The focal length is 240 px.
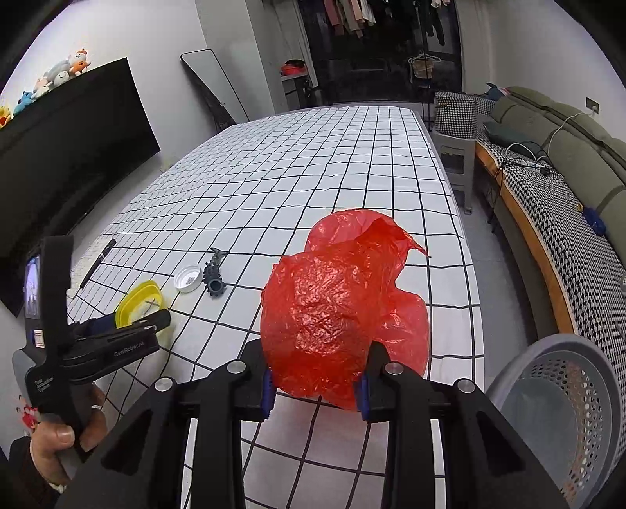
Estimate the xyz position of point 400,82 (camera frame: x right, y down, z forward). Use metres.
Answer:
(1.234, -2.636, 2.513)

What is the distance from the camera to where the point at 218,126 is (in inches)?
75.50

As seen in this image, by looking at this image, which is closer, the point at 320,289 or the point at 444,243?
the point at 320,289

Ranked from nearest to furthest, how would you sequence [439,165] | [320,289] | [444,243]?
[320,289] < [444,243] < [439,165]

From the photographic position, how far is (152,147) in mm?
1226

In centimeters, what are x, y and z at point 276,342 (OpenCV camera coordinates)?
(-1.4, 2.6, 8.2)

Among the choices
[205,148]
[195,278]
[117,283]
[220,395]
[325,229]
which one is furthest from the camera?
[205,148]

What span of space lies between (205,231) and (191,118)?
77.45 inches

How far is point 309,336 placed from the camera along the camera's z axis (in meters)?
0.080

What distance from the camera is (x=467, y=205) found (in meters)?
1.337

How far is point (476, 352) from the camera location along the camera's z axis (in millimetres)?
150

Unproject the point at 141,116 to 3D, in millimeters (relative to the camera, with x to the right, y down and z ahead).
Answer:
(-1148, -1002, 1040)

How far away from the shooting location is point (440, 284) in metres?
0.204

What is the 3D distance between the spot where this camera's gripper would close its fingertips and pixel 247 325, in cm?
10.8

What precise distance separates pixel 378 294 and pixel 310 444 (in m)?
0.128

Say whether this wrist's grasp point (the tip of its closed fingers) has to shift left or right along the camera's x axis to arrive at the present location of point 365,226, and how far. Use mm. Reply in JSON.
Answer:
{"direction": "right", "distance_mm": 21}

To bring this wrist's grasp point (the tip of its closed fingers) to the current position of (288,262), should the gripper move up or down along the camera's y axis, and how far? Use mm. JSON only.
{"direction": "up", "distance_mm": 38}

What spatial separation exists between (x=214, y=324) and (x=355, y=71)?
148.61 inches

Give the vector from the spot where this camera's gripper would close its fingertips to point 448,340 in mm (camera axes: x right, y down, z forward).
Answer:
(107, 23, 37)

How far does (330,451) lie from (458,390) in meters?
0.116

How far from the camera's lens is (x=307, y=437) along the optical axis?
0.140 m

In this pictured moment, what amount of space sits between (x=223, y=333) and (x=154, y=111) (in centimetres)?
191.4

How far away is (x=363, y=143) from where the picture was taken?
0.472 metres

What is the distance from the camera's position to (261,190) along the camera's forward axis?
0.392 metres

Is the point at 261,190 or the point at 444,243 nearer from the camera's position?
the point at 444,243

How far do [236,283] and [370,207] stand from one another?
0.191 meters

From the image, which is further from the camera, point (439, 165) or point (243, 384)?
point (439, 165)
